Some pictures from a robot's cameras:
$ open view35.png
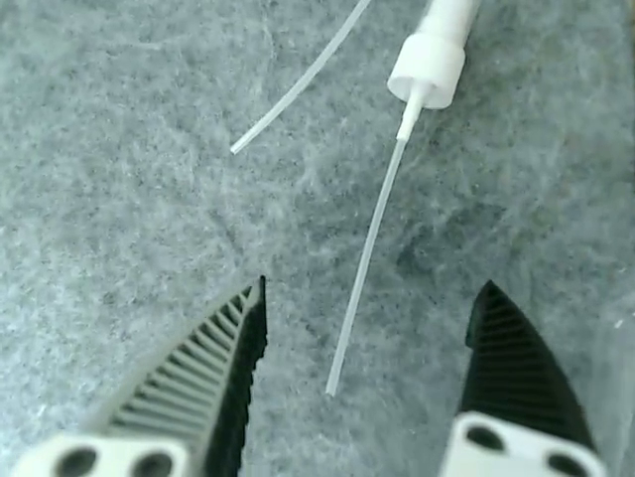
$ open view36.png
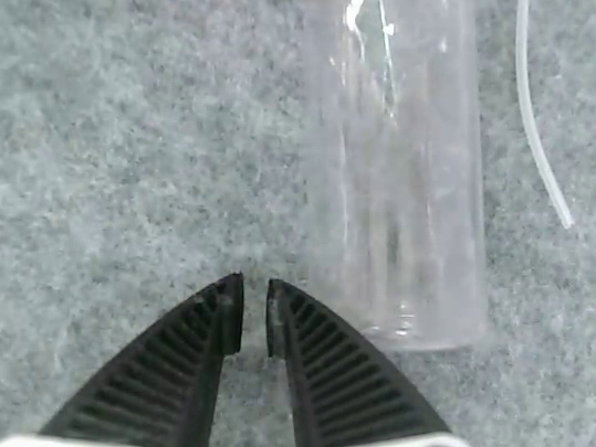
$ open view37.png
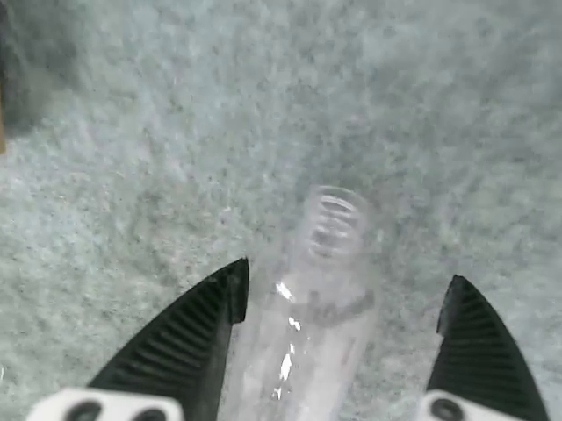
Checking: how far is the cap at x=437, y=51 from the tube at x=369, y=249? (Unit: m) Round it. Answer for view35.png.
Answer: 0.07m
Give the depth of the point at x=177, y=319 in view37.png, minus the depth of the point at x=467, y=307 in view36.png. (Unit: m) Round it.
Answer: -0.05m
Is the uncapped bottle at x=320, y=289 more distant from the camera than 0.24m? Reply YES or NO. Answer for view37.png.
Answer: NO
